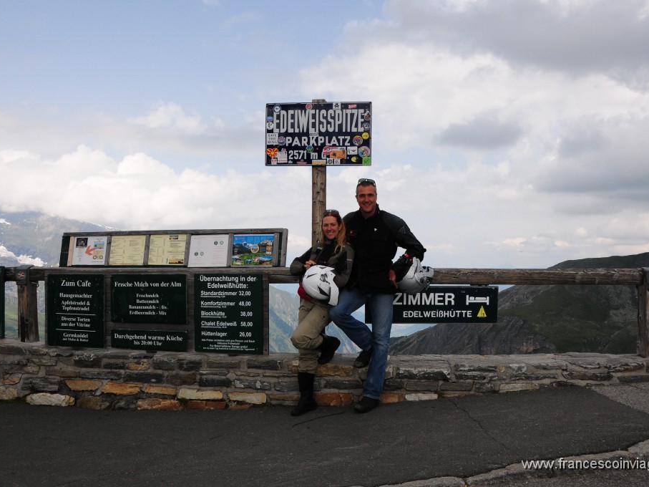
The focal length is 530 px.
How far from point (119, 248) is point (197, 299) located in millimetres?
1408

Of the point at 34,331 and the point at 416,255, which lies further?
the point at 34,331

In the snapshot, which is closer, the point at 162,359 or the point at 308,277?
the point at 308,277

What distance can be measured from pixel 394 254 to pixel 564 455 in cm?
243

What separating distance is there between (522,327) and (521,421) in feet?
254

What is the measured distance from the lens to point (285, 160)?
24.9 ft

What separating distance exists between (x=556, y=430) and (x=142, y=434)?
13.6 ft

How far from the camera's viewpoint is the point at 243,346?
256 inches

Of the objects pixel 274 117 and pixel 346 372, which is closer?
pixel 346 372

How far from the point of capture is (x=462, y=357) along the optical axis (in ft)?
21.3

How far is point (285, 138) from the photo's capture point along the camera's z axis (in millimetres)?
7573

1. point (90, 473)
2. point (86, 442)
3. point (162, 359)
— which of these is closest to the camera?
point (90, 473)

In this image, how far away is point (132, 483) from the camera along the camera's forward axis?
4.48 meters

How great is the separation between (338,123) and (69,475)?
5.21 meters

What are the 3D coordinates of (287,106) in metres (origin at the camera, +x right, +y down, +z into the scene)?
(-0.53, -1.95, 7.58)

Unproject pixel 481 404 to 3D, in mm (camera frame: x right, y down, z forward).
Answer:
(1695, 1744, 5730)

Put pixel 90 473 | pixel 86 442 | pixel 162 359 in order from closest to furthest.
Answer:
pixel 90 473
pixel 86 442
pixel 162 359

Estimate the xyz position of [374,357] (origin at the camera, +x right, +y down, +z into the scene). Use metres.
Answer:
(0.54, 1.21, 5.69)

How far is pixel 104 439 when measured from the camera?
5646 mm

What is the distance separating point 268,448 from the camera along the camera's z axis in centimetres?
498

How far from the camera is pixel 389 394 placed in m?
6.04

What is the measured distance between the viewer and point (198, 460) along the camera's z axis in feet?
15.9

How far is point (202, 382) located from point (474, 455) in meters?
3.39
